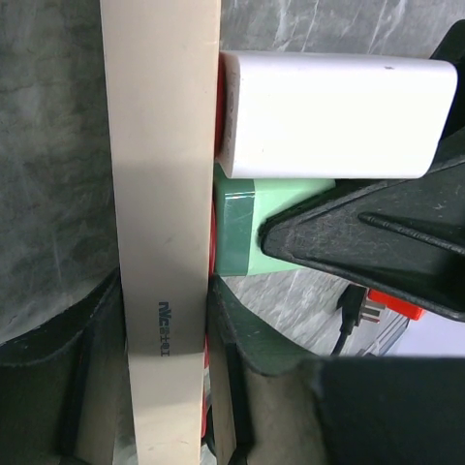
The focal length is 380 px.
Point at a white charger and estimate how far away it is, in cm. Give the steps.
Location: (309, 115)
Edge pixels: (224, 114), (446, 119)
Size in pixels = sqrt((446 - 224)**2 + (119 - 114)**2) = 222 px
True size ~ 6.3 cm
Distance = focal length * true size / size in pixels = 380 * 6.3 / 222 = 10.8 cm
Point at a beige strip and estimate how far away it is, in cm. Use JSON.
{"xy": [161, 43], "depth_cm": 9.4}
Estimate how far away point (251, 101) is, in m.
0.101
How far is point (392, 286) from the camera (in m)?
0.137
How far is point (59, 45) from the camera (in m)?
0.117
